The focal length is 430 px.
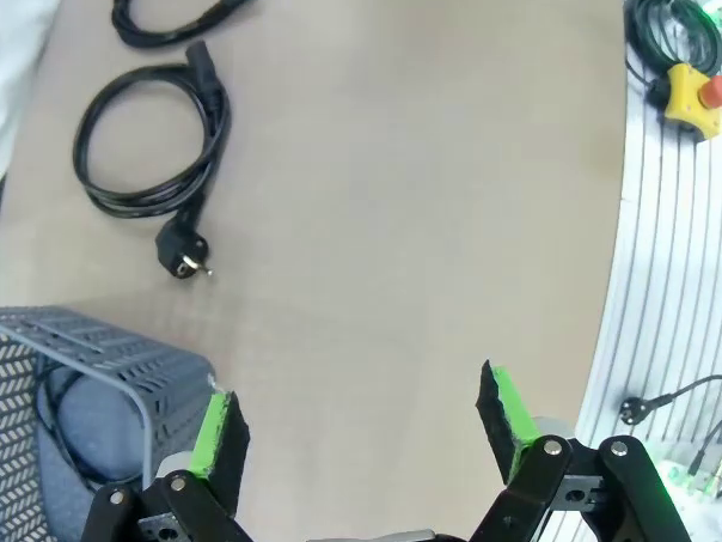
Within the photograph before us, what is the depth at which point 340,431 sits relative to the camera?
1.081ft

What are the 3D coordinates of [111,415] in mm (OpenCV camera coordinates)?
(-231, 132, 340)

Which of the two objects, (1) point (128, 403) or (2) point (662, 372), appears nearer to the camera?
(1) point (128, 403)

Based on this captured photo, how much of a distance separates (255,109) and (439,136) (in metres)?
0.15

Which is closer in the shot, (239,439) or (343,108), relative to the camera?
(239,439)

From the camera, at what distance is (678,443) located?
0.44m

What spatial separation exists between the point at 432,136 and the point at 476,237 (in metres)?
0.09

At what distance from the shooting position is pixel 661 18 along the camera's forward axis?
424 mm

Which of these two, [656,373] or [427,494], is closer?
[427,494]

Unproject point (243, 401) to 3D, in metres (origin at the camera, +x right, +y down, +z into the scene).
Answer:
(-0.096, 0.106, 0.334)

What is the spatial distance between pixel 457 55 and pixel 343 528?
0.41 m

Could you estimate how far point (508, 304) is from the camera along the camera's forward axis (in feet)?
1.05

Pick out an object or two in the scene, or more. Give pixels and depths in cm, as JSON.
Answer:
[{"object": "round plug", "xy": [179, 245], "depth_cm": 30.5}, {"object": "yellow emergency-stop box", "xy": [687, 90], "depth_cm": 39.1}]

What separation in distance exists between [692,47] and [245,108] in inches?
23.66

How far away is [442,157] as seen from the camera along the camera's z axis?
32.3cm

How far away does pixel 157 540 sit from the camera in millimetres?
86

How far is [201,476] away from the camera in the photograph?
9.5 centimetres

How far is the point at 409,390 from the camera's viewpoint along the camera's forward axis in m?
0.33
